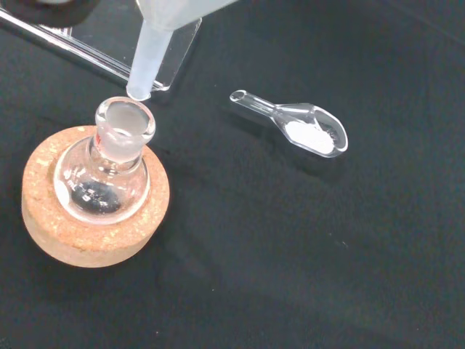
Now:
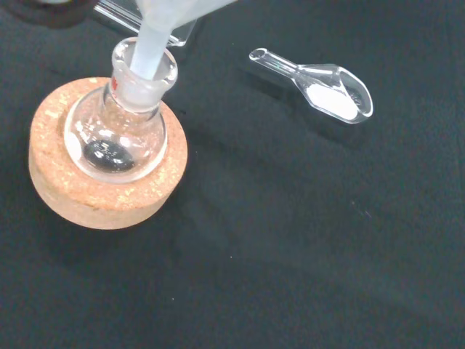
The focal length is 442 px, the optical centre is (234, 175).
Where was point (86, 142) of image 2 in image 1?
[74, 189]
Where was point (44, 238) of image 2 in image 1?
[35, 277]
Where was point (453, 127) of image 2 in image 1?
[428, 157]
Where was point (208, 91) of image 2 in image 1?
[191, 132]
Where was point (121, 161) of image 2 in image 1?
[107, 204]
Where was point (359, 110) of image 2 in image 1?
[334, 146]
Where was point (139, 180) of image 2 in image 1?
[123, 221]
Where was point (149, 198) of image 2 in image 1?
[133, 239]
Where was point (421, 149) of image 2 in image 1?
[397, 179]
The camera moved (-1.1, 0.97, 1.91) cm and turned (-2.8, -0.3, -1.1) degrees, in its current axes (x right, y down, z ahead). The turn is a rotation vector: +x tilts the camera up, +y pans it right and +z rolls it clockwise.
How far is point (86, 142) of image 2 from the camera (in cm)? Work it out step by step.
In image 1: (74, 189)
Lens distortion: small
Corrected for the turn = (74, 189) rotated by (2.8, 0.3, 1.1) degrees = (77, 164)
Disparity in y = 164 - 142 = 22 px
Pixels from centre = 164 - 175 = -11 px
Depth = (focal length × move down - pixels from centre × move ahead) / disparity = (442 × 0.97 - (-11) × 1.91) / 22 = (428.74 - (-21.01)) / 22 = 449.75 / 22 = 20.4 cm
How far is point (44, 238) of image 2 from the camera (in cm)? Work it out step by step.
In image 1: (35, 277)
Lens distortion: small
Corrected for the turn = (35, 277) rotated by (2.8, 0.3, 1.1) degrees = (38, 251)
Disparity in y = 251 - 238 = 13 px
Pixels from centre = 251 - 175 = 76 px
Depth = (focal length × move down - pixels from centre × move ahead) / disparity = (442 × 0.97 - 76 × 1.91) / 13 = (428.74 - 145.16) / 13 = 283.58 / 13 = 21.8 cm
